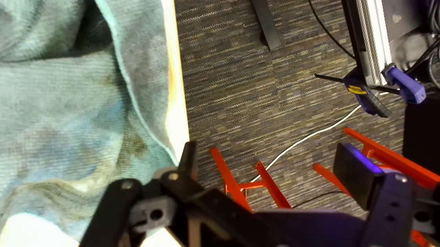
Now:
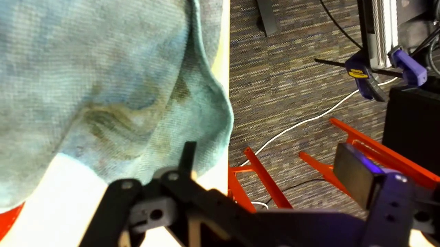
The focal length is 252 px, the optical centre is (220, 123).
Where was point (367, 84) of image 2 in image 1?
[368, 100]
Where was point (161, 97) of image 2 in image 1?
[104, 163]
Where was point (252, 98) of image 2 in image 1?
[260, 113]
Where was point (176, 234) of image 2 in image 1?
on the gripper
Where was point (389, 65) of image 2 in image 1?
[384, 83]
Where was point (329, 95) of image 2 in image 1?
[340, 105]
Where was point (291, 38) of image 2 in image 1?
[296, 50]
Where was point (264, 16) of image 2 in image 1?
[266, 31]
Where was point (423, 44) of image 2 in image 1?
[423, 57]
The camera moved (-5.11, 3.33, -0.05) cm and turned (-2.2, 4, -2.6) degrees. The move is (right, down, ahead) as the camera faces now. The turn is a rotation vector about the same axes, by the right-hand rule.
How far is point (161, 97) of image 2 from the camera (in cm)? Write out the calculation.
Match in image 1: (104, 163)
Lens distortion: small
With the camera's turn undone = (104, 163) rotated by (2.2, -4, 2.6) degrees = (81, 149)
Shift in x = 81 - 161 = -80 px
Pixels from centre = 81 - 220 = -139 px
Depth = (focal length * move right - pixels from centre * move ahead) / shift = (252 * (-5.11) - (-139) * (-0.05)) / (-80) = (-1287.72 - 6.95) / (-80) = -1294.67 / (-80) = 16.2 cm
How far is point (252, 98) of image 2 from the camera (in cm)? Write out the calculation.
Match in image 1: (260, 113)
Lens distortion: small
With the camera's turn undone = (260, 113) rotated by (2.2, -4, 2.6) degrees = (243, 105)
Shift in x = 243 - 252 = -9 px, too small to triangulate
Depth by eye ~ 137.9 cm
